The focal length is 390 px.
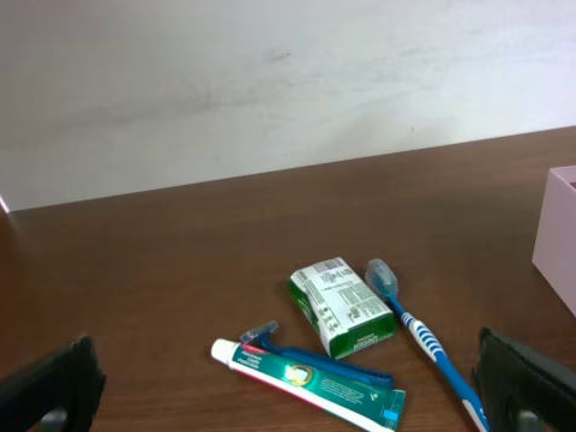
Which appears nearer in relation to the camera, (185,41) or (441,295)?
(441,295)

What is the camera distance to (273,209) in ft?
1.717

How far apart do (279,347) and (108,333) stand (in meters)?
0.171

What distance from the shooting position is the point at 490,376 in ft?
0.291

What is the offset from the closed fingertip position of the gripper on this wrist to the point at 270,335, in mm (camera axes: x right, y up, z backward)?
(-15, -68, -236)

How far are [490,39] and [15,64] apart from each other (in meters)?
0.671

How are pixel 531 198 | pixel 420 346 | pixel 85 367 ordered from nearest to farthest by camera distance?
pixel 85 367
pixel 420 346
pixel 531 198

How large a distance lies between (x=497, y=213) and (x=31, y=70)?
653mm

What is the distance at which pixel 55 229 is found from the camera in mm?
587

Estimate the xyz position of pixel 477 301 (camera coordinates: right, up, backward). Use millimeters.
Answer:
(158, -72, -322)

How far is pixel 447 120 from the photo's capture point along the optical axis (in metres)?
0.583

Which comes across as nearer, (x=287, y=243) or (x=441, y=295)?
(x=441, y=295)

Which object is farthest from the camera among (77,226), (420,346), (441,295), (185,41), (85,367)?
(77,226)

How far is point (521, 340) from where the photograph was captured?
0.283 meters

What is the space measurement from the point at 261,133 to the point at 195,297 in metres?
0.299

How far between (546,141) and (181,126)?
54.0 centimetres

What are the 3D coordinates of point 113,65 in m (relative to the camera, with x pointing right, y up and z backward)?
(-0.250, 0.216, -0.557)

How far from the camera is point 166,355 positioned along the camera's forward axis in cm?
33.2

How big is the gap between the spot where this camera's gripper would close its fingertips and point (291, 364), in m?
0.197

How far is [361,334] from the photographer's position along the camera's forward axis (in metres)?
0.292

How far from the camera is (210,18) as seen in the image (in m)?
0.523

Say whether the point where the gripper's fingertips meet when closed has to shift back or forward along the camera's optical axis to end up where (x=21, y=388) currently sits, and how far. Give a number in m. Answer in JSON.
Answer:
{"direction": "back", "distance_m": 0.027}

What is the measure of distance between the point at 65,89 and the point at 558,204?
0.634 meters

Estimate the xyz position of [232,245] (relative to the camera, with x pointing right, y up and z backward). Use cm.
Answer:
(-6.6, -3.5, -46.4)

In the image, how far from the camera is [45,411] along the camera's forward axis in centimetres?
7.4

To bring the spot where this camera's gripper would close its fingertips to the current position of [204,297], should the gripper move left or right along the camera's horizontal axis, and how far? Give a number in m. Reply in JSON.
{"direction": "left", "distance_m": 0.083}
